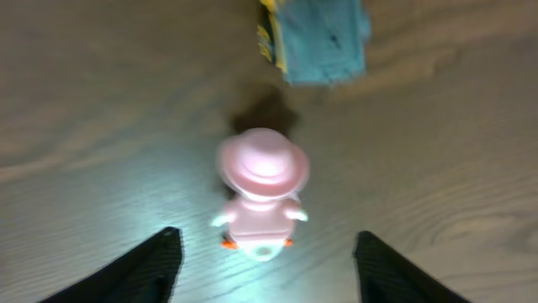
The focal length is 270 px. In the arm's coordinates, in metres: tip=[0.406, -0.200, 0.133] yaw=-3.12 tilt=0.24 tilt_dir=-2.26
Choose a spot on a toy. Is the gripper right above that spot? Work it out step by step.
Toy: pixel (264, 167)
Where the gripper would land: (244, 167)
Gap right in the image: about 0.014 m
Gap up in the image: about 0.001 m
Image right, in the arm's axes = (cos(yaw), sin(yaw)) = (cos(-3.12), sin(-3.12)) = (-1.000, -0.022)
Image up, in the arm's axes = (-sin(yaw), cos(yaw)) = (0.022, -1.000)
Move = gap right * image right + gap up * image up = 0.014 * (-1.000, -0.022) + 0.001 * (0.022, -1.000) = (-0.014, -0.001) m
Target = tip + move = (0.406, -0.200) + (-0.014, -0.001) = (0.392, -0.201) m
Length of the move = sqrt((-0.014)^2 + (-0.001)^2) = 0.014 m
Lined up (within 0.02 m)? 0.014 < 0.02, so yes
